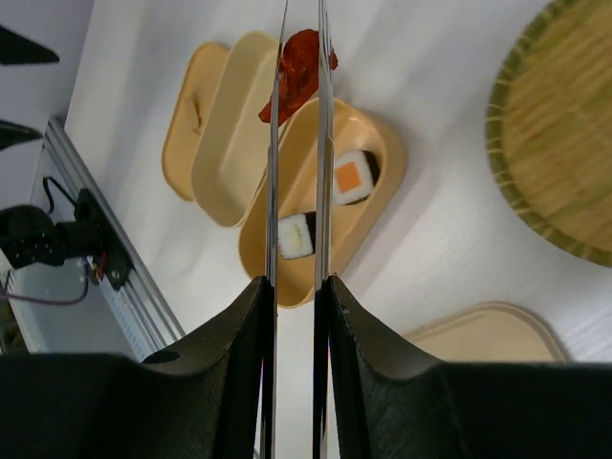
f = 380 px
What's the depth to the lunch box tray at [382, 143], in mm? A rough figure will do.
about 271 millimetres
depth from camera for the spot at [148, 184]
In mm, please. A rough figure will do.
about 547 millimetres
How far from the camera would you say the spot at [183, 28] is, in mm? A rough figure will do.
about 467 millimetres
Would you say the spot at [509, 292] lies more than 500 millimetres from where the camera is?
no
